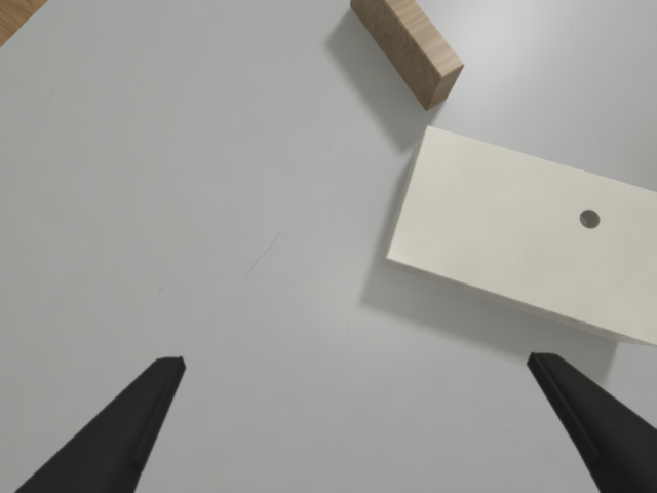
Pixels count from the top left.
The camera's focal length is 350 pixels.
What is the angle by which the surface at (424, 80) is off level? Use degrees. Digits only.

90

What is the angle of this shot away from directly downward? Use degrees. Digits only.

10

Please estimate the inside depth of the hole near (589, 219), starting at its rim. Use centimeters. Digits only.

0.9

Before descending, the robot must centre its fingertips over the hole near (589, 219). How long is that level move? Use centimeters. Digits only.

13.5

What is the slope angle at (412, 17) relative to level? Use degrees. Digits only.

0

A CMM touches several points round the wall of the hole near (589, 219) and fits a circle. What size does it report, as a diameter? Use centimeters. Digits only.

1.0

